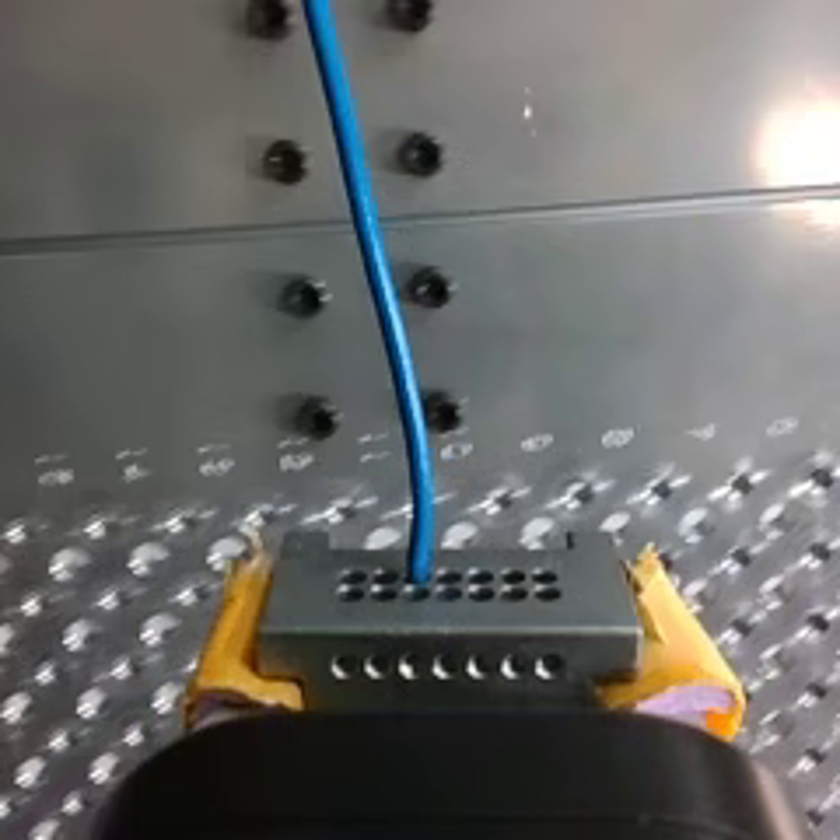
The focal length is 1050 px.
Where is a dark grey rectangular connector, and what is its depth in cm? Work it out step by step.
Pixel: (502, 638)
Opposite edges: (264, 620), (639, 629)
Span in the image = sqrt((639 - 264)^2 + (629 - 620)^2) = 375 px
Actual span: about 4.1 cm
Depth = focal length * actual span / span in the image = 1050 * 4.1 / 375 = 11.5 cm
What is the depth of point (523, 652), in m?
0.113
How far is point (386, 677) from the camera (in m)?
0.115
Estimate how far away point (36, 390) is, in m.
0.254
